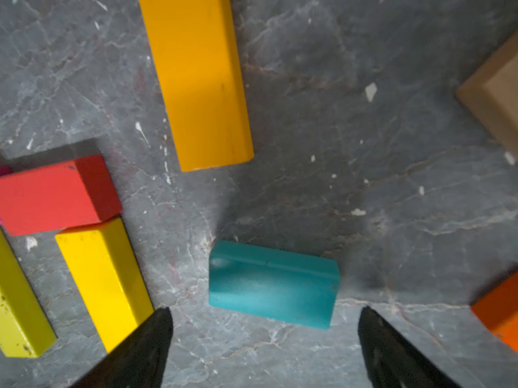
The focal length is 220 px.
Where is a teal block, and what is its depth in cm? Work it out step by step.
Position in the image: (271, 283)
Edges: (208, 273), (336, 295)
Apparent size = √((336 - 208)² + (295 - 273)²) = 130 px
Real size ≈ 6.0 cm
Depth = focal length × real size / apparent size = 220 × 6.0 / 130 = 10.2 cm
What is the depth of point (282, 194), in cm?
10.3
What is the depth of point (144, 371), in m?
0.078
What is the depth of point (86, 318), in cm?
14.9
